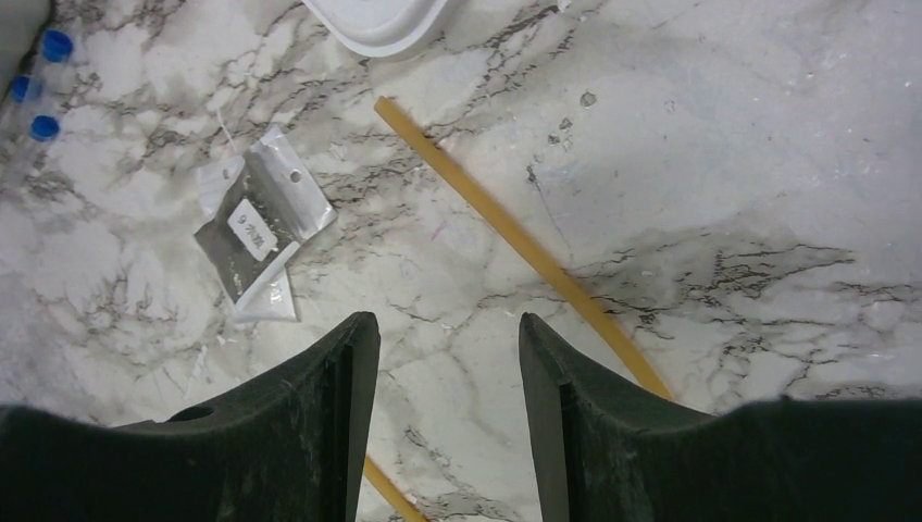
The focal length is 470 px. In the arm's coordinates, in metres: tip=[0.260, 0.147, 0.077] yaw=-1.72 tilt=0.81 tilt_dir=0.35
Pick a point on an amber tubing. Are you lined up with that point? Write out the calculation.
Amber tubing: at (436, 158)
Spot straight below the gripper: (517, 283)
Gap right in the image ≈ -0.035 m
Gap up in the image ≈ 0.053 m
Image right, in the arm's axes = (cos(yaw), sin(yaw)) = (cos(-1.72), sin(-1.72)) = (-0.149, -0.989)
Image up, in the arm's axes = (-sin(yaw), cos(yaw)) = (0.989, -0.149)
Move = gap right × image right + gap up × image up = -0.035 × (-0.149, -0.989) + 0.053 × (0.989, -0.149) = (0.058, 0.027) m
Goal = tip + move = (0.260, 0.147) + (0.058, 0.027) = (0.318, 0.174) m
Distance to move = √(0.058² + 0.027²) = 0.064 m
Lined up (within 0.02 m)? 0.064 ≥ 0.02, so no
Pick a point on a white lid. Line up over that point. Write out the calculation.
White lid: at (382, 27)
Spot straight below the gripper: (517, 283)
Gap right in the image ≈ -0.050 m
Gap up in the image ≈ 0.105 m
Image right, in the arm's axes = (cos(yaw), sin(yaw)) = (cos(-1.72), sin(-1.72)) = (-0.149, -0.989)
Image up, in the arm's axes = (-sin(yaw), cos(yaw)) = (0.989, -0.149)
Move = gap right × image right + gap up × image up = -0.050 × (-0.149, -0.989) + 0.105 × (0.989, -0.149) = (0.111, 0.034) m
Goal = tip + move = (0.260, 0.147) + (0.111, 0.034) = (0.371, 0.181) m
Distance to move = √(0.111² + 0.034²) = 0.116 m
Lined up to begin with (within 0.02 m)? 0.116 ≥ 0.02, so no
